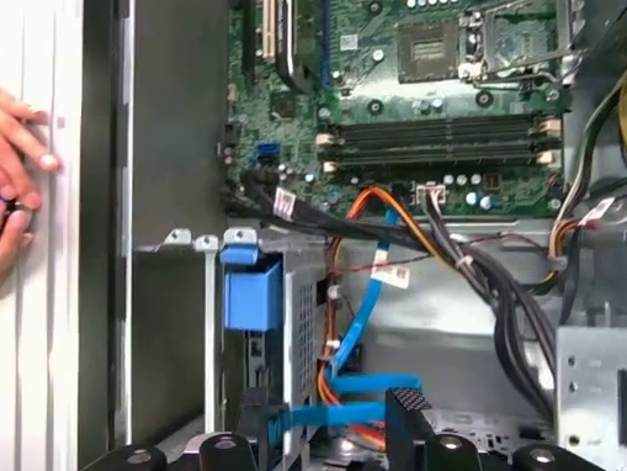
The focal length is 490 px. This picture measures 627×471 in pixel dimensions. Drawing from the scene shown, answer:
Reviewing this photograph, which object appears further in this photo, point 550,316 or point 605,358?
point 550,316

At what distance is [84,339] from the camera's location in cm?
24.2

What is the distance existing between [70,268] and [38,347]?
0.285 ft

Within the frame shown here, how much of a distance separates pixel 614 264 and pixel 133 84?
9.92 inches

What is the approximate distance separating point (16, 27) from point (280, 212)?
1.266 ft

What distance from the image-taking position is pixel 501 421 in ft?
1.153

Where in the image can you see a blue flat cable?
(362, 313)

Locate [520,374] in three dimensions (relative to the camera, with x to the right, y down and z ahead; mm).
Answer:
(98, 65, 234)

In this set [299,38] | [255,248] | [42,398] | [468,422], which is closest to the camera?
[255,248]

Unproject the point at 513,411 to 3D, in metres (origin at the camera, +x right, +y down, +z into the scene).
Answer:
(0.141, 0.124, 0.352)

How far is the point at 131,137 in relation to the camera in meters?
0.243

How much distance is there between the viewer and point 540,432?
1.115ft

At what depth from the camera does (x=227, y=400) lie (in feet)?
0.799

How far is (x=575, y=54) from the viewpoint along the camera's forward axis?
302 millimetres

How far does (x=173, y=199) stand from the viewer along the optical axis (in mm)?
304

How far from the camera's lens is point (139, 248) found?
0.828 ft

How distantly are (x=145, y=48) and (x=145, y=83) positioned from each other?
0.061 feet

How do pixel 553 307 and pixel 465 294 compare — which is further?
pixel 465 294
